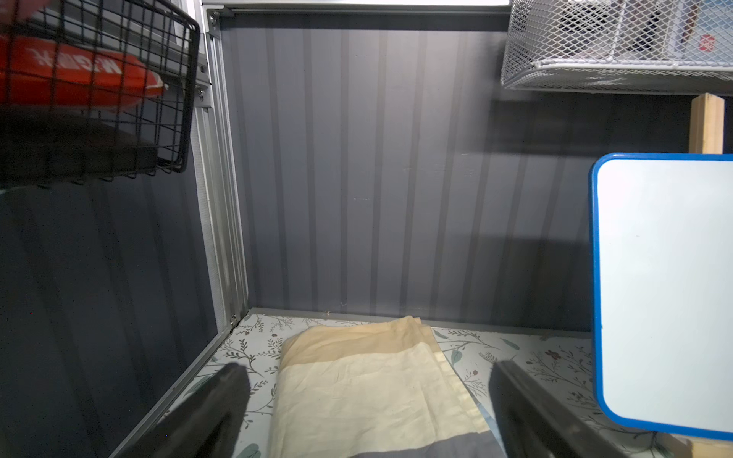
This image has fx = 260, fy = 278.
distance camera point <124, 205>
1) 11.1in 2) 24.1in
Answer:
1) 11.1in
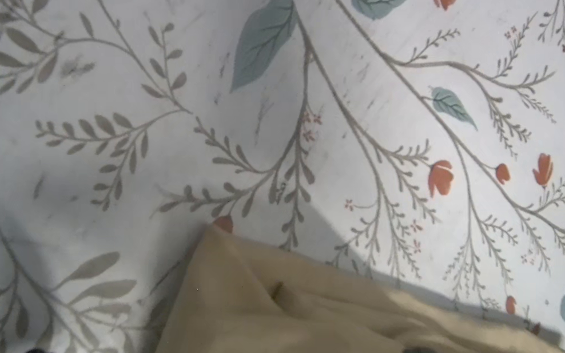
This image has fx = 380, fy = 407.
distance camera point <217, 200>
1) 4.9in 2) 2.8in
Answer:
1) 4.9in
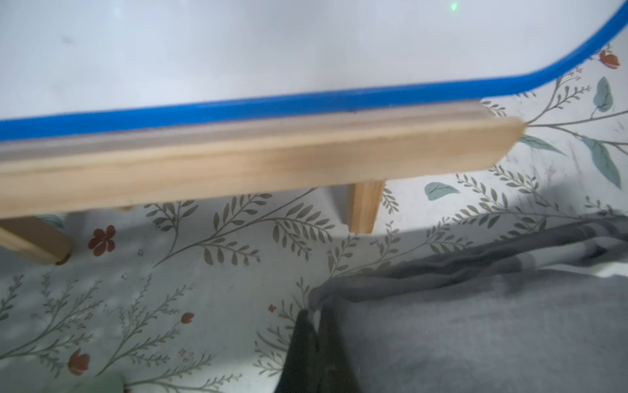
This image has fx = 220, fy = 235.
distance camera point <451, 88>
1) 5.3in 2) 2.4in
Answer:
2) 2.4in
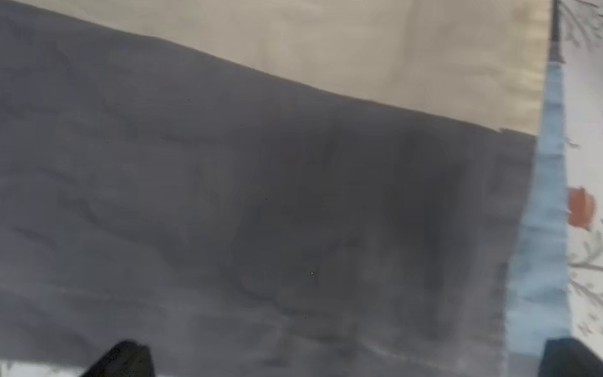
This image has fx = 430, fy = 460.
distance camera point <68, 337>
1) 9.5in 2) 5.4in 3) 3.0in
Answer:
2) 5.4in
